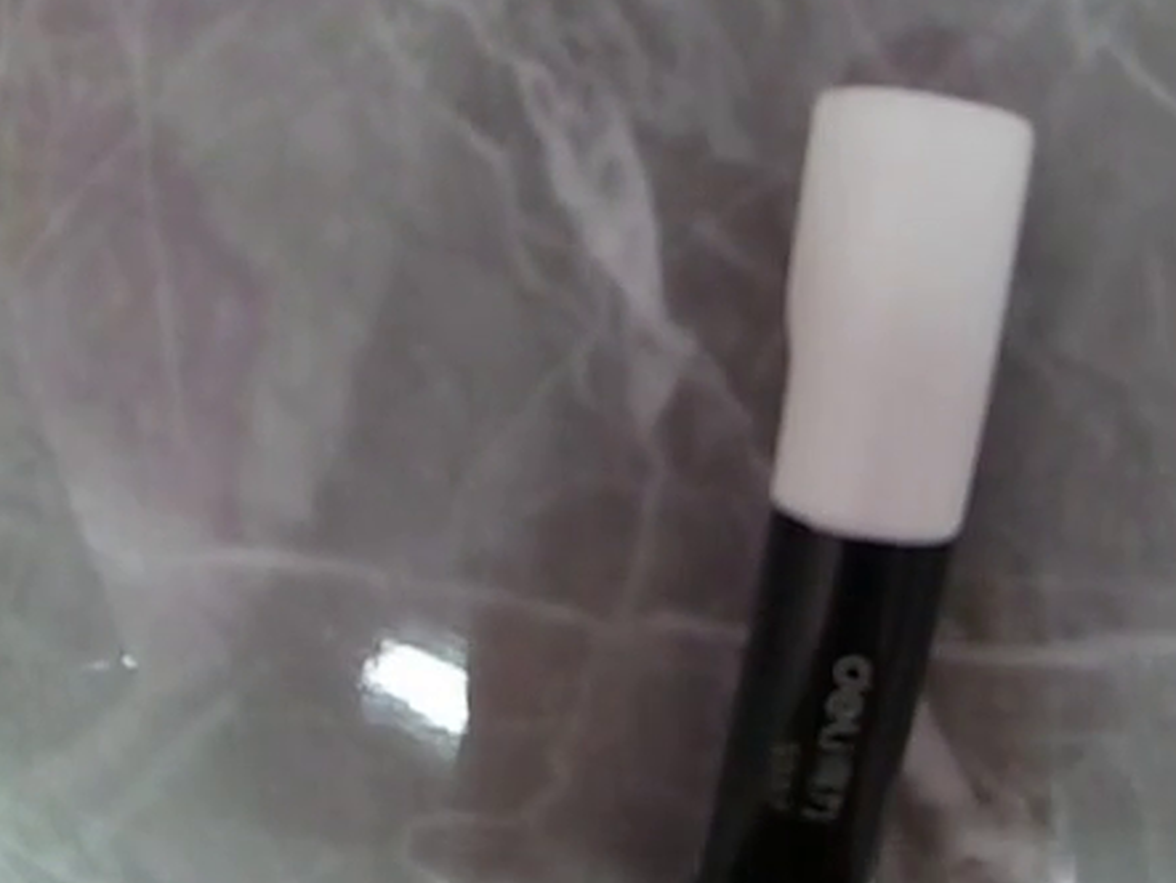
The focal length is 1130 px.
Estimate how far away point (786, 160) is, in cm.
8.9
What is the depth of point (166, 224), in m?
0.093
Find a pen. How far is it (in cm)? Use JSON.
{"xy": [913, 187], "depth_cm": 7.5}
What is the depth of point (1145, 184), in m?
0.088
